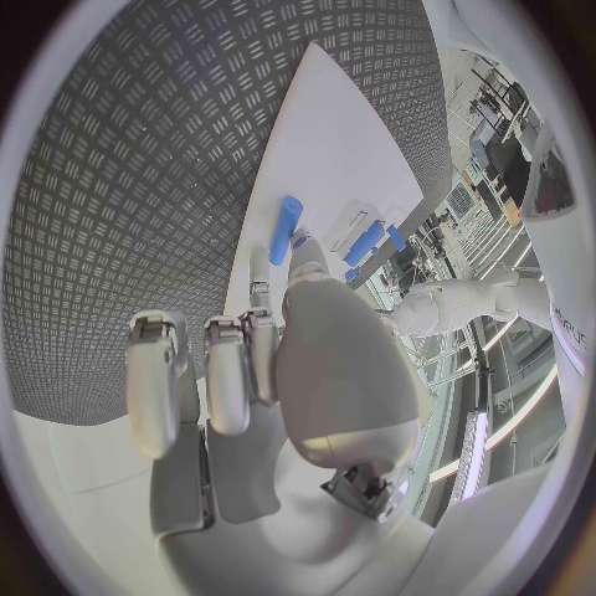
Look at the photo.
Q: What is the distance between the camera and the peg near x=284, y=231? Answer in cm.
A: Approx. 12.2 cm.
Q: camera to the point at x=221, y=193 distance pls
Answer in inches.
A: Approx. 3.4 in.
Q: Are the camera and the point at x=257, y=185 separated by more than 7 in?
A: No.
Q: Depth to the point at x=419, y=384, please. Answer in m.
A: Approx. 1.038 m.
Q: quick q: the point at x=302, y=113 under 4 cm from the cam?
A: No.
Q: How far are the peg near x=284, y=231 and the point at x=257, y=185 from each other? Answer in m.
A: Approx. 0.036 m.
